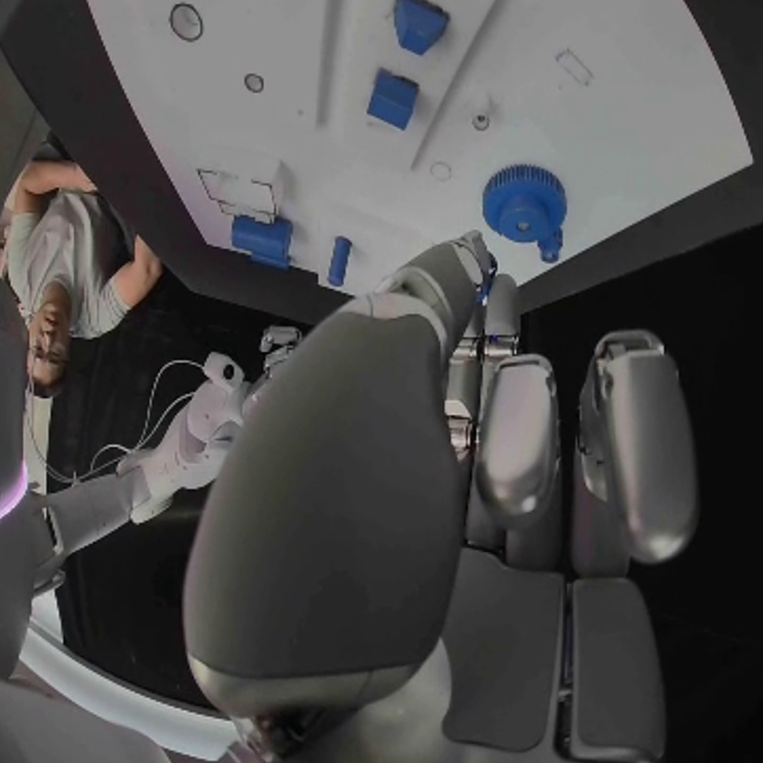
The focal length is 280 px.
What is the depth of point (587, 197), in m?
0.16
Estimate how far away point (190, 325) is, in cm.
95.0
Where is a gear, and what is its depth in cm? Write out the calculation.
Pixel: (519, 205)
Edges: (511, 240), (549, 174)
Span in the image = √((549 - 511)² + (240 - 174)²) = 76 px
Actual span ≈ 4.8 cm
Depth = focal length × actual span / span in the image = 280 × 4.8 / 76 = 17.7 cm
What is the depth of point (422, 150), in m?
0.17
